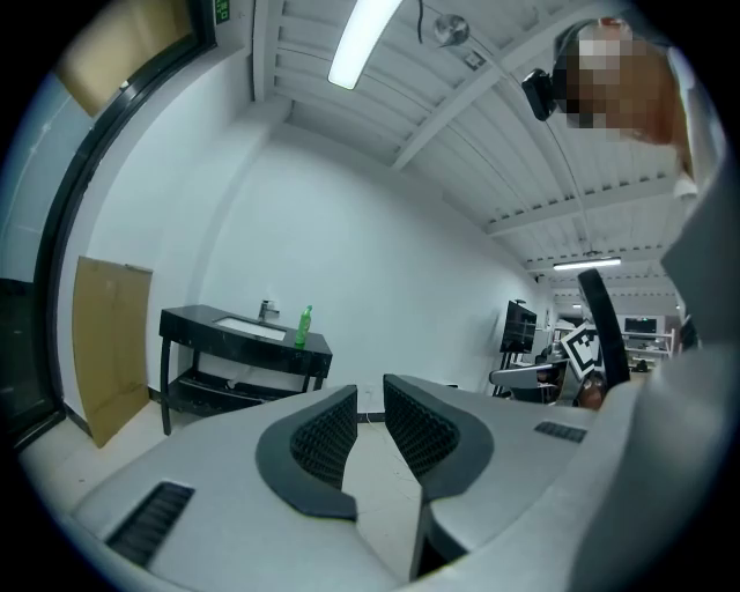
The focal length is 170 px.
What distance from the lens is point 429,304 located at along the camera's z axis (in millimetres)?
1827

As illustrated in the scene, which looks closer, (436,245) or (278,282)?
(278,282)

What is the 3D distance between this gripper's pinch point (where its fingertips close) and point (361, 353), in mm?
1493

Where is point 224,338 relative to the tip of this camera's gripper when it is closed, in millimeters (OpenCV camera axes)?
(-736, 169, 586)

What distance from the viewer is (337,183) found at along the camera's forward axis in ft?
4.65

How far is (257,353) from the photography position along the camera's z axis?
760 mm

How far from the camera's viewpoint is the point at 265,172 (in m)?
1.16

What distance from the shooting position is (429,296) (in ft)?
5.99

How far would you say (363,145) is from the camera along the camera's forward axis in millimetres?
1509

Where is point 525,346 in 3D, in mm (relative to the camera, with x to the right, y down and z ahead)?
(2460, 854, 2195)

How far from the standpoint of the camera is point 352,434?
92 millimetres

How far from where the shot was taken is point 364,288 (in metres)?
1.53

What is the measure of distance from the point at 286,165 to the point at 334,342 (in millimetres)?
1608

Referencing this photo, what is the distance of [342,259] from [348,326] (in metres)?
0.58

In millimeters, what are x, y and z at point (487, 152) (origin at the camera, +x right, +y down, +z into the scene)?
(1137, -1398, 1244)

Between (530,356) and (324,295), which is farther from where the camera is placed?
(530,356)

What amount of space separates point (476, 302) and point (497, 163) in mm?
1717

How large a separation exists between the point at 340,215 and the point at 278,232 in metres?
0.55

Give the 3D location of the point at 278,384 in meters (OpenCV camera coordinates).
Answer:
(-0.731, 0.711, 1.167)

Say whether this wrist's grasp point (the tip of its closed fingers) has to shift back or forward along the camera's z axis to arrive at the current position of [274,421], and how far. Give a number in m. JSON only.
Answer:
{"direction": "back", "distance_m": 0.052}

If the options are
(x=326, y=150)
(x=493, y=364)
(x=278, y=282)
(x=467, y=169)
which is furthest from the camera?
(x=493, y=364)

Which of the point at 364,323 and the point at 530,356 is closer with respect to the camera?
the point at 364,323

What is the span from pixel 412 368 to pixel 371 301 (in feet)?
2.85

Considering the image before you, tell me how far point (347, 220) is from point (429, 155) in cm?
117.2

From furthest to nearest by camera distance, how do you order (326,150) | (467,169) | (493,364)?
1. (493,364)
2. (467,169)
3. (326,150)

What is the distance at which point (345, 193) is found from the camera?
145.0 centimetres

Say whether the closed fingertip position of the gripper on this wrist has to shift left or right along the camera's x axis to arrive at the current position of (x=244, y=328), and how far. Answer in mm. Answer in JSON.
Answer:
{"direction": "left", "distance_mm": 799}
